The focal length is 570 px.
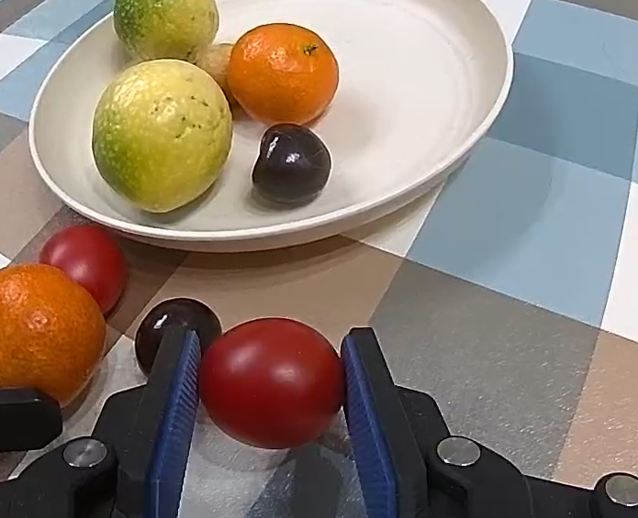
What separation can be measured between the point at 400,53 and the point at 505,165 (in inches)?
3.06

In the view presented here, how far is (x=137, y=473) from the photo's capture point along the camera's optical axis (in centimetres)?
7.5

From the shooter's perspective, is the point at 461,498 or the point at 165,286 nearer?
the point at 461,498

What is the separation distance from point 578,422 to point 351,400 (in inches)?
2.91

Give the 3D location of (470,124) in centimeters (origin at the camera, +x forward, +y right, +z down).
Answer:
(19.7, 5.6, -4.8)

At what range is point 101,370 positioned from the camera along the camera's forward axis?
0.165 meters

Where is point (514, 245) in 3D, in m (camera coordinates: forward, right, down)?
(0.178, 0.064, -0.004)

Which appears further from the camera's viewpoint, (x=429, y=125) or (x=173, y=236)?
(x=429, y=125)

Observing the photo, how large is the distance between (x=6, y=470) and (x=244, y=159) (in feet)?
0.461

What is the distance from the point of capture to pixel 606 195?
0.606ft

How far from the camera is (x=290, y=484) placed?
0.140 m

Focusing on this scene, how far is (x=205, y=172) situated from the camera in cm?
18.0

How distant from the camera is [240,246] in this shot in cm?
16.5

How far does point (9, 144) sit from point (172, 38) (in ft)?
0.335

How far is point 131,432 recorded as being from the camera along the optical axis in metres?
0.084

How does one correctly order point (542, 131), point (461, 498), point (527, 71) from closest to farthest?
point (461, 498) < point (542, 131) < point (527, 71)

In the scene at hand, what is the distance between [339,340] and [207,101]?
8.7cm

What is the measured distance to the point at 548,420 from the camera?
0.465 feet

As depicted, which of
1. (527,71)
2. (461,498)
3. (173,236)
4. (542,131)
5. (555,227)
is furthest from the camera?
(527,71)

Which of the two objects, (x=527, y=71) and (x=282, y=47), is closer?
(x=282, y=47)

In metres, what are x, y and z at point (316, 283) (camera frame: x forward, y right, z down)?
(0.178, -0.001, 0.008)

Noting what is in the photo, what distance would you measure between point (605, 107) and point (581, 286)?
0.313ft

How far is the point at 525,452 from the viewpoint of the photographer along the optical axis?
0.450 feet
